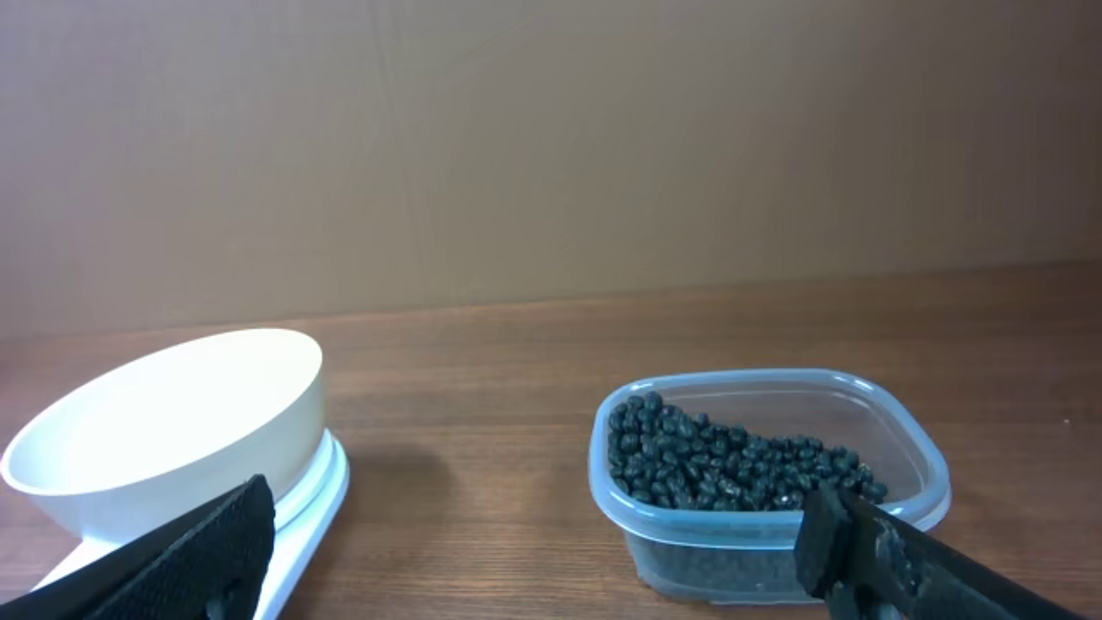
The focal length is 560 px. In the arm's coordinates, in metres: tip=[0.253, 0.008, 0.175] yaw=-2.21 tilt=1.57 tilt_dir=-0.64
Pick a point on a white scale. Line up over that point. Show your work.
White scale: at (307, 507)
Going straight down, the gripper lands: below the picture
Offset right in the picture ≈ -0.169 m
Offset up in the picture ≈ 0.186 m
Picture right, in the arm's axes = (cos(yaw), sin(yaw)) = (cos(-2.21), sin(-2.21)) = (-0.597, -0.803)
Picture up, in the arm's axes = (-sin(yaw), cos(yaw)) = (0.803, -0.597)
Move = offset right · picture right + offset up · picture up = -0.169 · (-0.597, -0.803) + 0.186 · (0.803, -0.597) = (0.250, 0.025) m
New position = tip + move = (0.253, 0.008) + (0.250, 0.025) = (0.503, 0.033) m
Distance to move = √(0.250² + 0.025²) = 0.251 m
Lined up already (within 0.02 m)? 0.251 ≥ 0.02, so no
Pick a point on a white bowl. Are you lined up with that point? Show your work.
White bowl: at (200, 415)
Going straight down, the gripper lands: below the picture
Offset right in the picture ≈ -0.271 m
Offset up in the picture ≈ 0.259 m
Picture right, in the arm's axes = (cos(yaw), sin(yaw)) = (cos(-2.21), sin(-2.21)) = (-0.597, -0.803)
Picture up, in the arm's axes = (-sin(yaw), cos(yaw)) = (0.803, -0.597)
Move = offset right · picture right + offset up · picture up = -0.271 · (-0.597, -0.803) + 0.259 · (0.803, -0.597) = (0.370, 0.063) m
New position = tip + move = (0.253, 0.008) + (0.370, 0.063) = (0.623, 0.071) m
Distance to move = √(0.370² + 0.063²) = 0.375 m
Lined up (within 0.02 m)? 0.375 ≥ 0.02, so no
